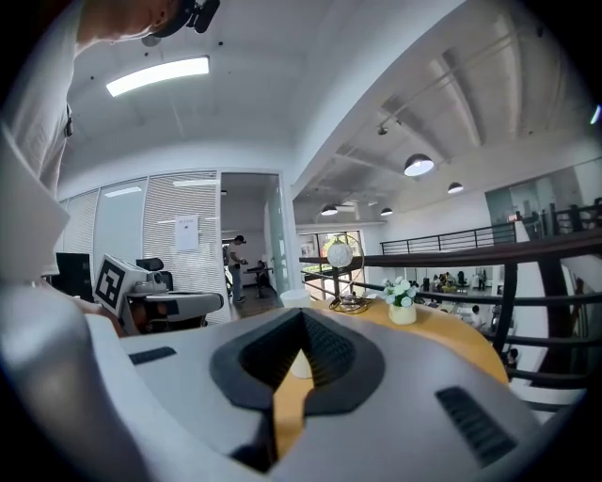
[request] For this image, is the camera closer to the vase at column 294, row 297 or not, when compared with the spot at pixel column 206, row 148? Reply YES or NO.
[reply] YES.
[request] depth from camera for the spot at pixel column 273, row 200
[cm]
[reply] 225.8 centimetres or so.
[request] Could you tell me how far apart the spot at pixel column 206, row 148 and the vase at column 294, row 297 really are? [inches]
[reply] ~91.7 inches
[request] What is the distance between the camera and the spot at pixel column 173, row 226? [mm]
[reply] Estimated at 1373 millimetres.
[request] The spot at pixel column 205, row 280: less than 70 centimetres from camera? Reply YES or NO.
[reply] NO.
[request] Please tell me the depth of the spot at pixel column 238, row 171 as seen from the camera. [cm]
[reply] Maybe 170.7 centimetres.
